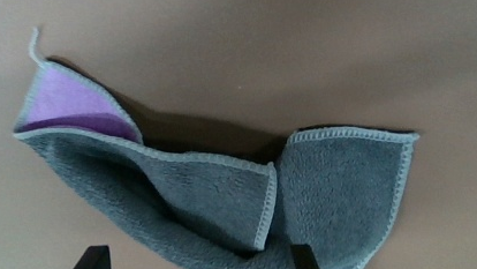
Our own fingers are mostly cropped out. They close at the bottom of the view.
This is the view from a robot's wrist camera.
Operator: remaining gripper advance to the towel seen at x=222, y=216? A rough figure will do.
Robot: around 3 in
